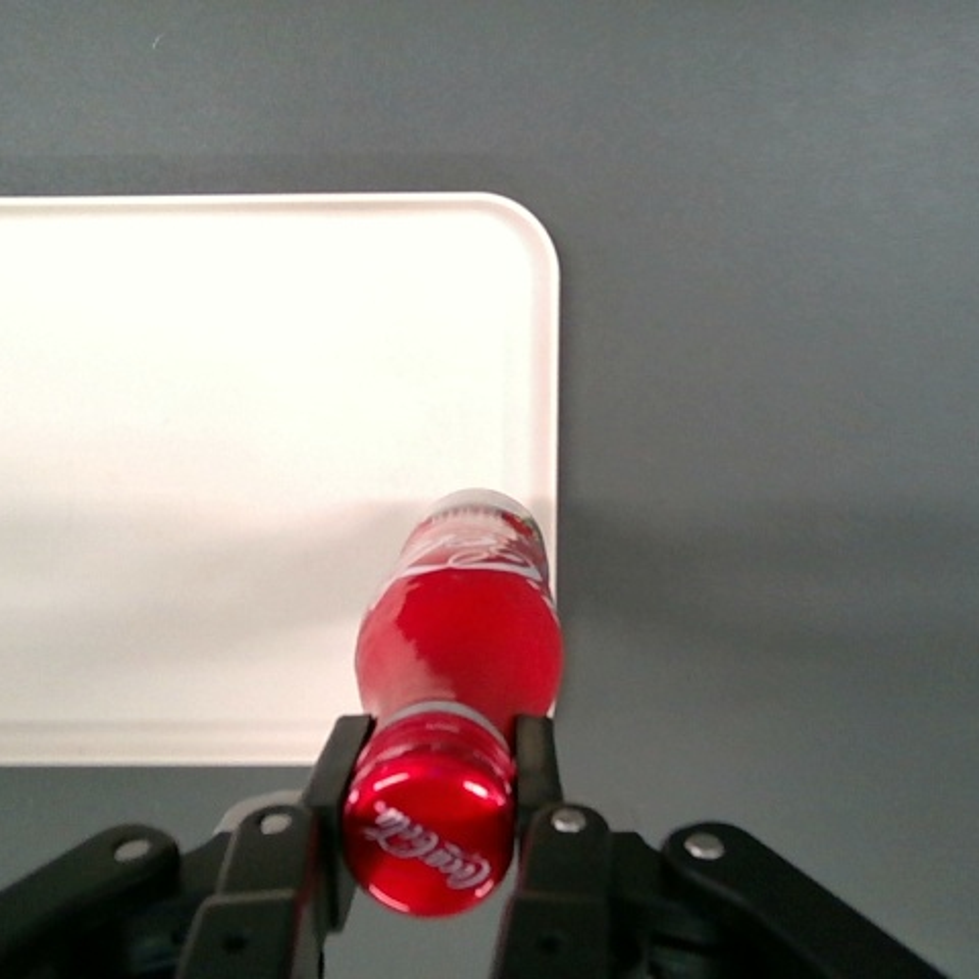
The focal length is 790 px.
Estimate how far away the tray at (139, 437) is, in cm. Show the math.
True span ≈ 27.0 cm
Opposite edges: (189, 198), (189, 763)
Span in the image = 763 - 198 = 565 px
Depth = focal length · true span / span in the image = 790 · 27.0 / 565 = 37.8 cm
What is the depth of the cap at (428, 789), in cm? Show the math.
True span ≈ 3.2 cm
Opposite edges: (428, 712), (428, 914)
Span in the image = 914 - 712 = 202 px
Depth = focal length · true span / span in the image = 790 · 3.2 / 202 = 12.5 cm
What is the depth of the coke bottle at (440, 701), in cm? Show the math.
True span ≈ 4.1 cm
Opposite edges: (361, 695), (548, 710)
Span in the image = √((548 - 361)² + (710 - 695)²) = 188 px
Depth = focal length · true span / span in the image = 790 · 4.1 / 188 = 17.2 cm
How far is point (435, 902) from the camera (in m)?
0.127
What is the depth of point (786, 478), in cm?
37.0
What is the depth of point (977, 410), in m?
0.365
